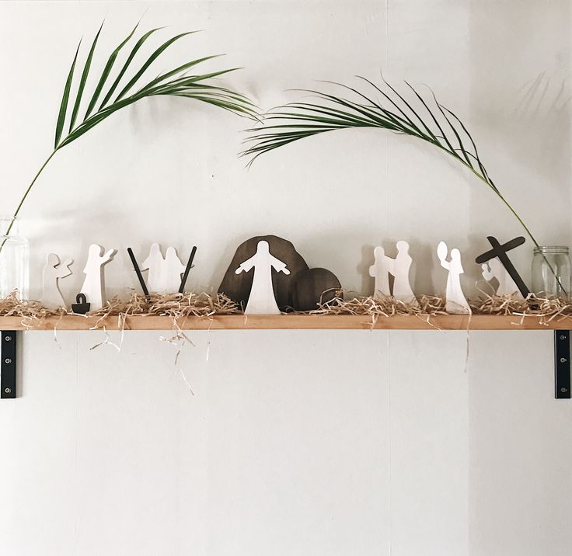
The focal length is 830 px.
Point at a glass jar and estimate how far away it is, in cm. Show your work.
Pixel: (551, 271)
Edges: (549, 246), (552, 297)
Apparent size = √((552 - 549)² + (297 - 246)²) = 51 px
Real size ≈ 10.7 cm
Distance from the camera = focal length × real size / apparent size = 830 × 10.7 / 51 = 174.1 cm
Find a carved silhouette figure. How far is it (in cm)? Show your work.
Pixel: (262, 280)
Edges: (261, 314), (263, 241)
Apparent size = √((263 - 261)² + (314 - 241)²) = 73 px
Real size ≈ 14.9 cm
Distance from the camera = focal length × real size / apparent size = 830 × 14.9 / 73 = 169.4 cm
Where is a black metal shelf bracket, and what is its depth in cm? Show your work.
Pixel: (562, 364)
Edges: (561, 330), (562, 398)
Apparent size = √((562 - 561)² + (398 - 330)²) = 68 px
Real size ≈ 14.6 cm
Distance from the camera = focal length × real size / apparent size = 830 × 14.6 / 68 = 178.2 cm
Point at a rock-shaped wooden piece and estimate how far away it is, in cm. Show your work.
Pixel: (278, 279)
Edges: (219, 286), (303, 258)
Apparent size = √((303 - 219)² + (286 - 258)²) = 89 px
Real size ≈ 18.4 cm
Distance from the camera = focal length × real size / apparent size = 830 × 18.4 / 89 = 171.6 cm
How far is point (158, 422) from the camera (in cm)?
177.4
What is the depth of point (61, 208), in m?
1.798
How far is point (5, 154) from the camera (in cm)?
179.8
